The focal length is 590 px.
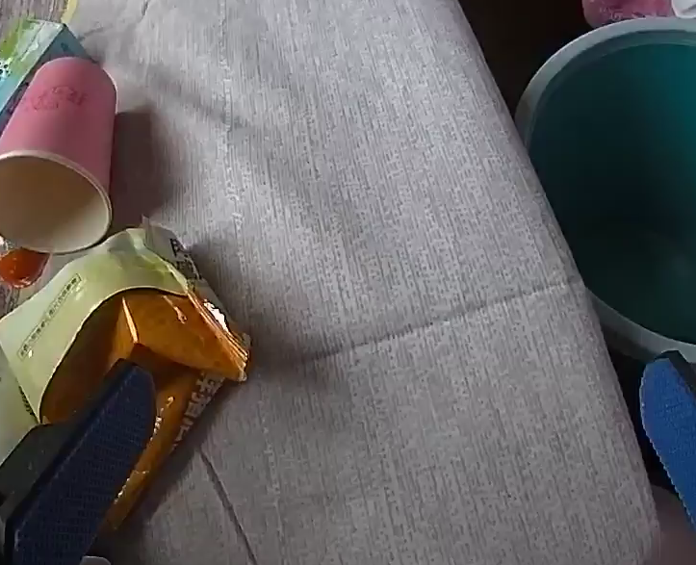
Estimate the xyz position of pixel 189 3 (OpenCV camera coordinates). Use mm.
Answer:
(-106, -176, 343)

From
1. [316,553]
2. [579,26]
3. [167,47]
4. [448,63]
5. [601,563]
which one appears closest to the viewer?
[601,563]

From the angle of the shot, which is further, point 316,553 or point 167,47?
point 167,47

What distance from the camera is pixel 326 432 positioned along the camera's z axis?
0.225 meters

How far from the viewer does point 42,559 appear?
2.83 inches

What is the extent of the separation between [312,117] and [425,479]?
0.178m

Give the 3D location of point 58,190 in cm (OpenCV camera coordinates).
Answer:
(-14.2, -4.1, 26.2)

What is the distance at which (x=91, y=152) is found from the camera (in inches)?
10.08

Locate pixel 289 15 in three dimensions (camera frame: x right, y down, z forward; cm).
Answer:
(-3.6, -15.4, 32.0)

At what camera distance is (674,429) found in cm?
9.2

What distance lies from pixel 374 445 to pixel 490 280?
79 mm

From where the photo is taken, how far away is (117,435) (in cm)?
9.8

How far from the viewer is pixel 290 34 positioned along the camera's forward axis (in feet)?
1.030

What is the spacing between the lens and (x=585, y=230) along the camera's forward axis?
0.501m

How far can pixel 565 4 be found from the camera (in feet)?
3.085

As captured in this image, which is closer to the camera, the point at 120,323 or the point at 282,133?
the point at 120,323

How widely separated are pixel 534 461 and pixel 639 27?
290mm

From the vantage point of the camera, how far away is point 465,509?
0.202 metres

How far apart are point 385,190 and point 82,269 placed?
0.133 m

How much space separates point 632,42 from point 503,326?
0.242 metres

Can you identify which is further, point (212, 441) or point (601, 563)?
point (212, 441)

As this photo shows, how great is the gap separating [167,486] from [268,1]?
0.275 m

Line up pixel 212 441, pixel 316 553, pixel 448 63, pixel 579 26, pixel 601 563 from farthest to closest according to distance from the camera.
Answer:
pixel 579 26 → pixel 448 63 → pixel 212 441 → pixel 316 553 → pixel 601 563
